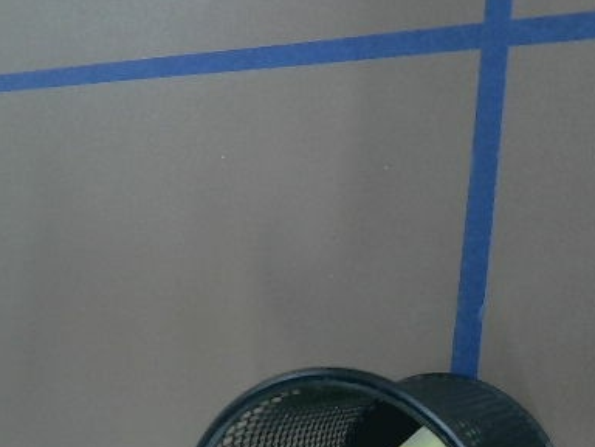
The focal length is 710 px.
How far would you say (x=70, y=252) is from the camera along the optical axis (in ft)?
1.188

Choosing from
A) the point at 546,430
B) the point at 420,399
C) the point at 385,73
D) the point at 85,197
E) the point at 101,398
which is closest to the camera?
the point at 420,399

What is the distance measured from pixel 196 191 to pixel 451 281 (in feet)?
0.418

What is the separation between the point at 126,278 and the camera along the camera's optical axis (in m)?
0.341

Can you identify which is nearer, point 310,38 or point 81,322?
point 310,38

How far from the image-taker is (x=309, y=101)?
0.306 m

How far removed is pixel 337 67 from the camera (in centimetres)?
30.2

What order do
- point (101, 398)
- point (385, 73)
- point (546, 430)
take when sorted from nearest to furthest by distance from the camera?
1. point (546, 430)
2. point (385, 73)
3. point (101, 398)

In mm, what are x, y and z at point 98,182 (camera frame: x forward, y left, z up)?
(360, 99, 20)

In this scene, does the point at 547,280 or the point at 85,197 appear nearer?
the point at 547,280

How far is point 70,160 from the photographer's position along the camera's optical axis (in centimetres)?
37.2

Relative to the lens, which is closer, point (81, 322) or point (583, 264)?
point (583, 264)

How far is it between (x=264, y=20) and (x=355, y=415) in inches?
6.94

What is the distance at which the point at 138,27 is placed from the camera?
362 mm

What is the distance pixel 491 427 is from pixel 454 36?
148mm

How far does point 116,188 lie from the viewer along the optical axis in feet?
1.156

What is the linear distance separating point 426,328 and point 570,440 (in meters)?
0.062

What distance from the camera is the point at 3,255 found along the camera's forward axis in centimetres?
38.6

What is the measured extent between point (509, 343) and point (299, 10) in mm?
167

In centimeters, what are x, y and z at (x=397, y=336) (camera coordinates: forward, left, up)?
(26.9, -3.8, -4.3)

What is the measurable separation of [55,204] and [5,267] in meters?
0.047

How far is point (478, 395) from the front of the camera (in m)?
0.234

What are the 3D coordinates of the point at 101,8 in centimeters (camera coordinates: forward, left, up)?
(37.8, 10.1, 11.0)
